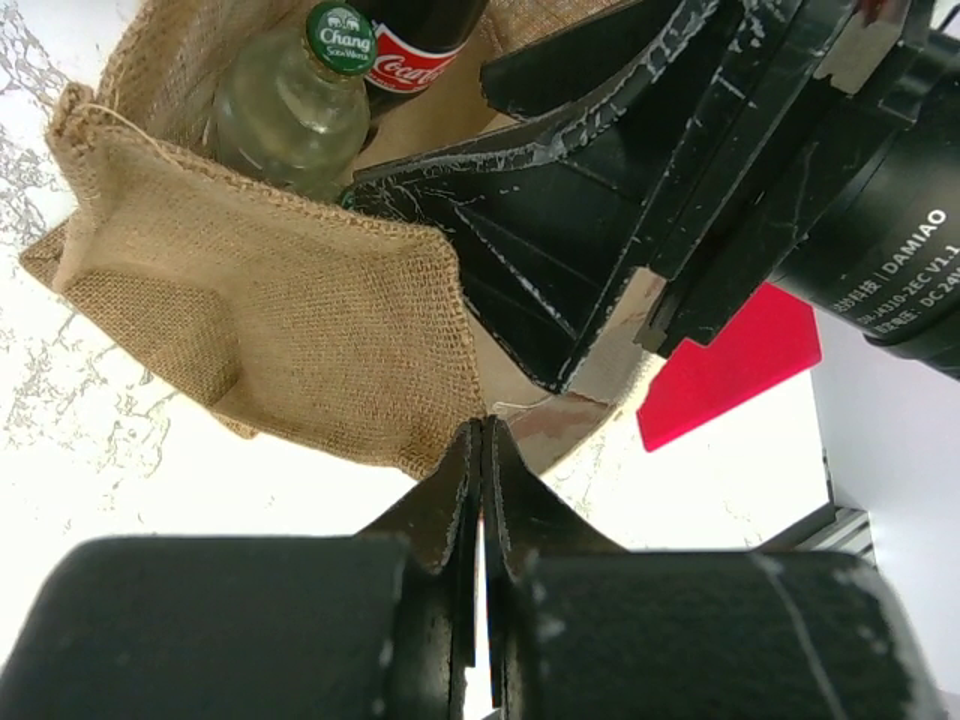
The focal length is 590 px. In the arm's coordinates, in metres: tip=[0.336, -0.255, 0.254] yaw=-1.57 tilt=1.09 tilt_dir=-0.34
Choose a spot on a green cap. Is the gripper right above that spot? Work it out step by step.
Green cap: at (341, 38)
Going straight down, the gripper lands at: (270, 433)
Offset right in the picture: about -0.019 m (measured in the arm's xy plane; from this camera angle, the point appears right of the landing spot)
Offset up in the picture: about 0.140 m
Picture right, in the arm's axes = (cos(yaw), sin(yaw)) = (cos(-1.57), sin(-1.57)) = (0.001, -1.000)
Picture up, in the arm's axes = (-sin(yaw), cos(yaw)) = (1.000, 0.001)
Move = offset right * picture right + offset up * picture up = -0.019 * (0.001, -1.000) + 0.140 * (1.000, 0.001) = (0.140, 0.019) m
New position = tip + move = (0.336, -0.255) + (0.140, 0.019) = (0.476, -0.236) m
Length of the move = sqrt(0.140^2 + 0.019^2) = 0.141 m
Lined up (within 0.02 m)? 0.141 >= 0.02, so no
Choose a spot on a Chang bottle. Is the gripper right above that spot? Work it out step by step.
Chang bottle: at (288, 123)
Going straight down, the gripper lands at: (270, 433)
Offset right in the picture: about -0.027 m (measured in the arm's xy plane; from this camera angle, the point appears right of the landing spot)
Offset up in the picture: about 0.125 m
Picture right, in the arm's axes = (cos(yaw), sin(yaw)) = (cos(-1.57), sin(-1.57)) = (0.001, -1.000)
Picture up, in the arm's axes = (-sin(yaw), cos(yaw)) = (1.000, 0.001)
Move = offset right * picture right + offset up * picture up = -0.027 * (0.001, -1.000) + 0.125 * (1.000, 0.001) = (0.125, 0.027) m
New position = tip + move = (0.336, -0.255) + (0.125, 0.027) = (0.461, -0.228) m
Length of the move = sqrt(0.125^2 + 0.027^2) = 0.128 m
Lined up (within 0.02 m)? 0.128 >= 0.02, so no
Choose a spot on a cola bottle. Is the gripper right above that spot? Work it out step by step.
Cola bottle: at (422, 33)
Going straight down, the gripper lands at: (270, 433)
Offset right in the picture: about 0.020 m
Offset up in the picture: about 0.166 m
Picture right, in the arm's axes = (cos(yaw), sin(yaw)) = (cos(-1.57), sin(-1.57)) = (0.001, -1.000)
Picture up, in the arm's axes = (-sin(yaw), cos(yaw)) = (1.000, 0.001)
Move = offset right * picture right + offset up * picture up = 0.020 * (0.001, -1.000) + 0.166 * (1.000, 0.001) = (0.166, -0.020) m
New position = tip + move = (0.336, -0.255) + (0.166, -0.020) = (0.502, -0.275) m
Length of the move = sqrt(0.166^2 + (-0.020)^2) = 0.167 m
Lined up (within 0.02 m)? 0.167 >= 0.02, so no
